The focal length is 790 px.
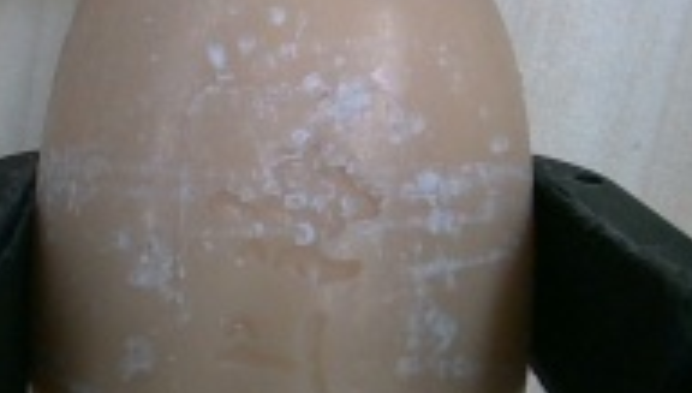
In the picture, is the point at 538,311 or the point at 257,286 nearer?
the point at 257,286

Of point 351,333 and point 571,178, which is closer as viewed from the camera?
point 351,333

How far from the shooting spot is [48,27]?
0.142m

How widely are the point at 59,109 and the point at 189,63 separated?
0.056 ft

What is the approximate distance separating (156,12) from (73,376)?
3.8 centimetres

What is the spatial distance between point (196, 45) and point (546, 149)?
0.316 ft

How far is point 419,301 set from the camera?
0.258 ft

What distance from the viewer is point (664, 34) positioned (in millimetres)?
158

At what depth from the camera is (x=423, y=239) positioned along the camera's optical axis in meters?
0.079

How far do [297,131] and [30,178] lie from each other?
0.033 meters

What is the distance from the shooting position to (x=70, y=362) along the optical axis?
7.7 centimetres

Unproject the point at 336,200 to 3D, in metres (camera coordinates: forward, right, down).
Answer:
(0.075, -0.001, 0.000)

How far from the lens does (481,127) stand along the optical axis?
8.4 centimetres

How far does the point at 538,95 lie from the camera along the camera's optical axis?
156 millimetres

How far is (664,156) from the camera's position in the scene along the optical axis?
0.523 ft

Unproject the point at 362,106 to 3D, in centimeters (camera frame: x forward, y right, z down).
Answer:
(7.6, 0.1, -0.9)

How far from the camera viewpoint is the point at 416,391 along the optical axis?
0.079 m

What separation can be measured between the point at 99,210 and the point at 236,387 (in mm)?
22

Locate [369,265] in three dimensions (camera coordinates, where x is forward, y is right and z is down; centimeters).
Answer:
(7.6, 0.2, 0.6)
